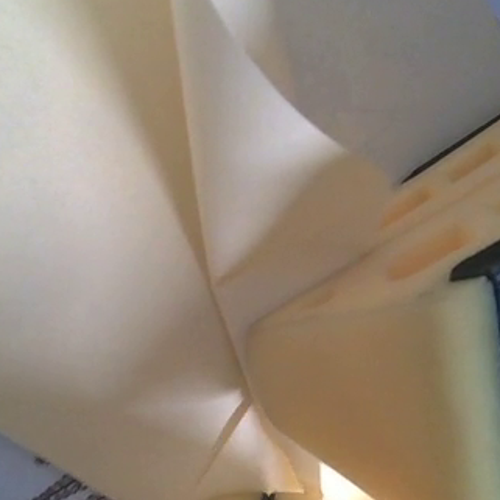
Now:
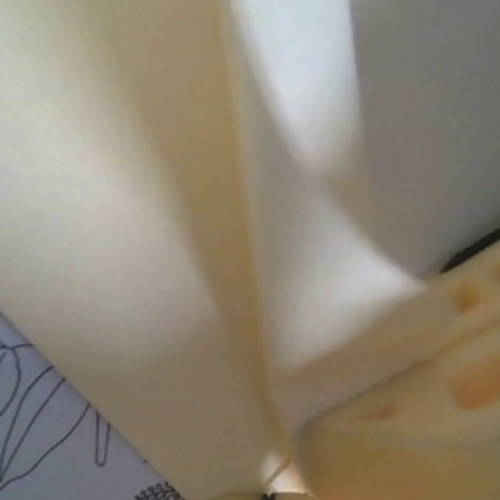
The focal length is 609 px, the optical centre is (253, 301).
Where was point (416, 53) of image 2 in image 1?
out of view
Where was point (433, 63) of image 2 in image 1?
out of view
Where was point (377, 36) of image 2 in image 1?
out of view
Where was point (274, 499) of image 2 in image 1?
on the gripper
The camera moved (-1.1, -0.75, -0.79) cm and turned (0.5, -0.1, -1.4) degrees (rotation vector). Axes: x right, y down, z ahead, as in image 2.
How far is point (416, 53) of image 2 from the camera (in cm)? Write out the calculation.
In image 1: out of view, so can't triangulate
Depth ≈ 9.7 cm
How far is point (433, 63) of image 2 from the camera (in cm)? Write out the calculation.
In image 1: out of view, so can't triangulate
Depth ≈ 9.9 cm
